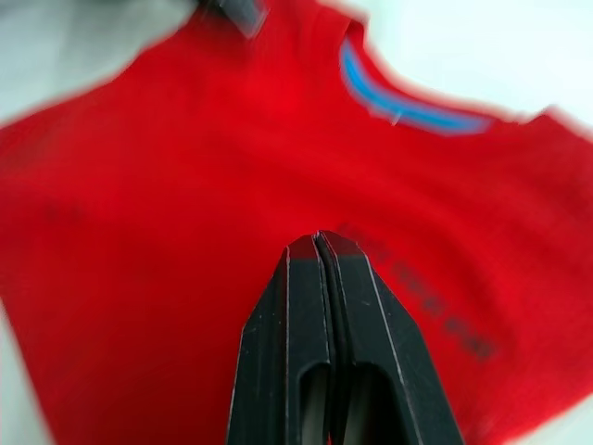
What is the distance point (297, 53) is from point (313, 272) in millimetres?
162

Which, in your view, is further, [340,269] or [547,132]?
[547,132]

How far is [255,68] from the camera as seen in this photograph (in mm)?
195

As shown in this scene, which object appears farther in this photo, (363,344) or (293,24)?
(293,24)

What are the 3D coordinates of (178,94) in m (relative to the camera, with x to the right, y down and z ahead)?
(-0.061, -0.065, 0.185)

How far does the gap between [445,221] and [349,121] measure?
2.85 inches

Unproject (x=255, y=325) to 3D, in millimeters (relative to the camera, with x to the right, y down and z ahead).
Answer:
(-7, 19, 64)

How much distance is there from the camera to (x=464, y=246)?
12.8cm

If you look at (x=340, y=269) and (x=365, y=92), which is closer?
(x=340, y=269)

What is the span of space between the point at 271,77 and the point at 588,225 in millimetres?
158

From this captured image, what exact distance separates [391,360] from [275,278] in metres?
0.028

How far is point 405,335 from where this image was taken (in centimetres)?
6.0

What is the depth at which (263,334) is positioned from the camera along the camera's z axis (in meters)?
0.061

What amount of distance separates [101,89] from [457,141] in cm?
18.3

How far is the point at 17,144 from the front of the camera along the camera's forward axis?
0.163m

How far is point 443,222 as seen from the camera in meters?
0.137

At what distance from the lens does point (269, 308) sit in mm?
66

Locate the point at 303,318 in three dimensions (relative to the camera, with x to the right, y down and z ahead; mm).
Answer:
(1, 17, 61)

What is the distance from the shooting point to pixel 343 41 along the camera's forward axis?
0.202 metres

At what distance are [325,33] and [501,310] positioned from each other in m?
0.166

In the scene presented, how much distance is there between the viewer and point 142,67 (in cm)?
19.5
